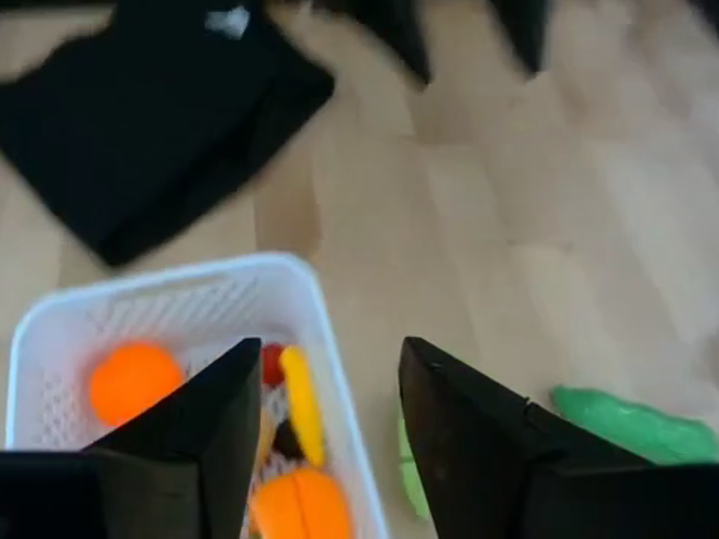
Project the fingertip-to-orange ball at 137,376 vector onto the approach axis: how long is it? 5.2 in
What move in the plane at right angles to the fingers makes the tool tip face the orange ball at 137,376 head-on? 3.7 in to the left, 3.4 in down
